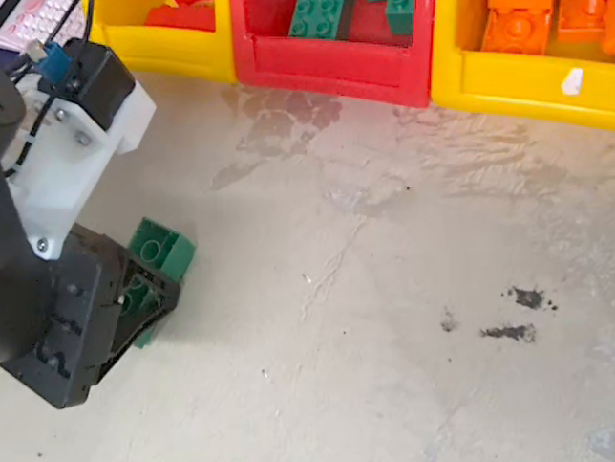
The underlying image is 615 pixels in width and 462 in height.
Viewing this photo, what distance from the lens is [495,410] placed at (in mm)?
307

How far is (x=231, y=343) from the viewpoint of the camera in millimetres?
358

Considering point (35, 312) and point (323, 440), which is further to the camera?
point (323, 440)

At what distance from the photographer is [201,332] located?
1.201 feet

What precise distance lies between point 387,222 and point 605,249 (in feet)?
0.343

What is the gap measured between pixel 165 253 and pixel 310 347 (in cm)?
10.1

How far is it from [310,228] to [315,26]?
0.384 ft

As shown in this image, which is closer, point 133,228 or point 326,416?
point 326,416

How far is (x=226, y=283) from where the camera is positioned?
1.224ft

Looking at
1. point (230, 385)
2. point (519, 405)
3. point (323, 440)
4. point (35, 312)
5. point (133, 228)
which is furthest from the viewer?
point (133, 228)

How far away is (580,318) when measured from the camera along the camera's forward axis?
0.311 meters

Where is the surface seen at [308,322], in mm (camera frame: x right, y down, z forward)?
(-1, 44, 350)

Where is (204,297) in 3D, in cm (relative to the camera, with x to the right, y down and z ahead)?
(-6.1, 3.5, 37.4)

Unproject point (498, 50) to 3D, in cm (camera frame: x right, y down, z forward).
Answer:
(10.1, -9.2, 35.1)

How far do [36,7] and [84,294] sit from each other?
0.313 m

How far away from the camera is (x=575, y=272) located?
1.046 feet

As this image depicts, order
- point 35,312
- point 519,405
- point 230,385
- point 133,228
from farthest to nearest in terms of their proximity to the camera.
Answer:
point 133,228
point 230,385
point 519,405
point 35,312

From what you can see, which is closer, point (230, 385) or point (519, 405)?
point (519, 405)

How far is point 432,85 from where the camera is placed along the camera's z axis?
0.335m

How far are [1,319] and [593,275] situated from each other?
263 millimetres

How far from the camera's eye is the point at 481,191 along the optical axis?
0.347 meters

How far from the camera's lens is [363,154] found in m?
0.377

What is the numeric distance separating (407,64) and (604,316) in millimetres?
144
